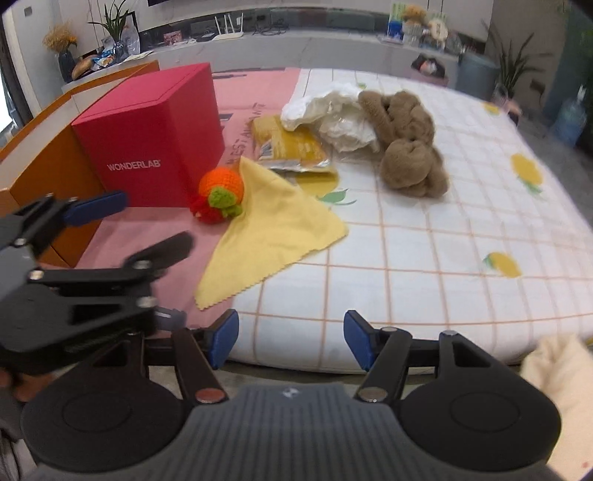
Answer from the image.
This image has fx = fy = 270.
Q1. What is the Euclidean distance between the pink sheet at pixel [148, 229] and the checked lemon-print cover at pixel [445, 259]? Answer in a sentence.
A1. The checked lemon-print cover at pixel [445, 259] lies at a distance from the pink sheet at pixel [148, 229] of about 285 millimetres.

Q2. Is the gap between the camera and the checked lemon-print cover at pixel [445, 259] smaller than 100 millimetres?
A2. No

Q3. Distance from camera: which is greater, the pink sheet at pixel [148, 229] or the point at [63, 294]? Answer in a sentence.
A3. Ranking the pink sheet at pixel [148, 229] and the point at [63, 294] by depth, the farther comes out as the pink sheet at pixel [148, 229].

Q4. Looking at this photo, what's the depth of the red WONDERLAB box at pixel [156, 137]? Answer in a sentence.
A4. The depth of the red WONDERLAB box at pixel [156, 137] is 200 millimetres.

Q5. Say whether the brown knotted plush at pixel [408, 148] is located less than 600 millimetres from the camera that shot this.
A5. Yes

